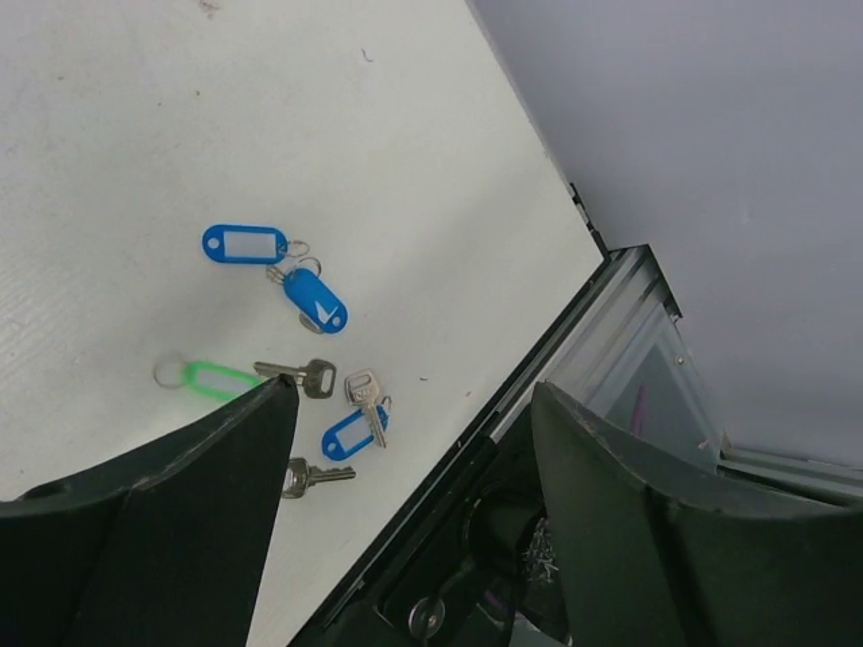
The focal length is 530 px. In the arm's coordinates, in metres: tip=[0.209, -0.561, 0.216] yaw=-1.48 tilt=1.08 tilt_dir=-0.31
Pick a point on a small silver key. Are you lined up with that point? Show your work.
Small silver key: pixel (304, 475)
Going straight down, the gripper lands at: (231, 373)
Error right in the picture ≈ 0.047 m
Error up in the picture ≈ -0.062 m
Picture right, in the arm's axes = (cos(yaw), sin(yaw)) = (cos(-1.48), sin(-1.48)) = (0.091, -0.996)
Picture up, in the arm's axes = (-sin(yaw), cos(yaw)) = (0.996, 0.091)
Move = error right · picture right + error up · picture up = 0.047 · (0.091, -0.996) + (-0.062) · (0.996, 0.091) = (-0.057, -0.052) m
Target = tip + move = (0.209, -0.561) + (-0.057, -0.052) = (0.152, -0.613) m
Length of the move = √((-0.057)² + (-0.052)²) = 0.077 m
Lined up (within 0.02 m)? 0.077 ≥ 0.02, so no
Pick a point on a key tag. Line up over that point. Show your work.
Key tag: pixel (229, 243)
Going straight down, the gripper lands at: (231, 373)
Error right in the picture ≈ -0.004 m
Error up in the picture ≈ 0.075 m
Picture right, in the arm's axes = (cos(yaw), sin(yaw)) = (cos(-1.48), sin(-1.48)) = (0.091, -0.996)
Picture up, in the arm's axes = (-sin(yaw), cos(yaw)) = (0.996, 0.091)
Move = error right · picture right + error up · picture up = -0.004 · (0.091, -0.996) + 0.075 · (0.996, 0.091) = (0.074, 0.011) m
Target = tip + move = (0.209, -0.561) + (0.074, 0.011) = (0.283, -0.550) m
Length of the move = √(0.074² + 0.011²) = 0.075 m
Already lined up (within 0.02 m)? 0.075 ≥ 0.02, so no
